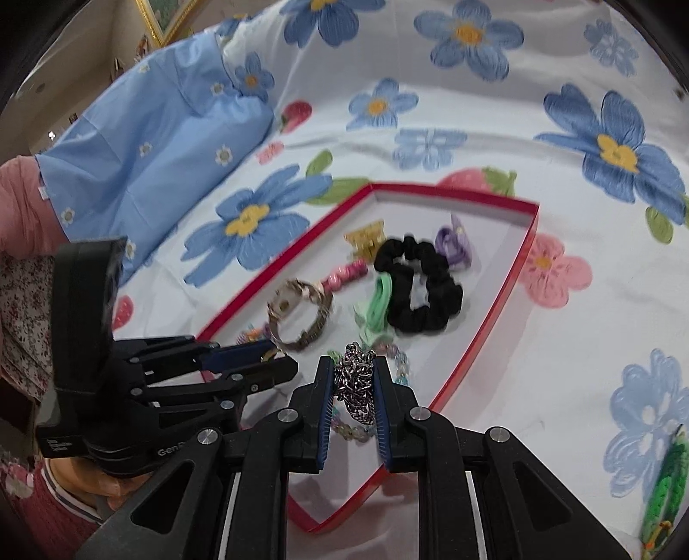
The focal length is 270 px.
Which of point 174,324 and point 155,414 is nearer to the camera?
point 155,414

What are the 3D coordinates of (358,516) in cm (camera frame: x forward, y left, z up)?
(10.9, -0.5, -12.2)

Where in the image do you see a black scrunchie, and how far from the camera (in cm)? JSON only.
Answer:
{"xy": [420, 292], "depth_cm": 19.9}

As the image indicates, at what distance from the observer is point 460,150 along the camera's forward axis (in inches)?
11.92

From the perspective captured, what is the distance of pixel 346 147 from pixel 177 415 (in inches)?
17.58

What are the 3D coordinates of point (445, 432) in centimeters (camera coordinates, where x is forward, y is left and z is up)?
(6.6, -2.8, -4.0)

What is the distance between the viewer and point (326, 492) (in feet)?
0.409

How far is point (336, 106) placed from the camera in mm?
460

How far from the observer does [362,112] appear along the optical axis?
16.59 inches

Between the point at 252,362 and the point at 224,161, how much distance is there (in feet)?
1.837

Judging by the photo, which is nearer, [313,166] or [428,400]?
[428,400]

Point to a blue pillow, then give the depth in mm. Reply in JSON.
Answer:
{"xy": [141, 159], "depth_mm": 506}

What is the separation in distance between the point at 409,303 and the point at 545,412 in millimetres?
119

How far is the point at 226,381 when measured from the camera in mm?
133

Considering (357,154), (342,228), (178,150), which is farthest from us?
(178,150)

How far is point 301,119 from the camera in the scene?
52.4 cm

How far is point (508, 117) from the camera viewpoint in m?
0.286

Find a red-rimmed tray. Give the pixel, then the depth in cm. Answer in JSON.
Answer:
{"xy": [494, 310], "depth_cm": 14.1}

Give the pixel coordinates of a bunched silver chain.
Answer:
(354,383)

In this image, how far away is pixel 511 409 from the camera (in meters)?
0.122

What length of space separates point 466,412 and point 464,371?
0.025 m
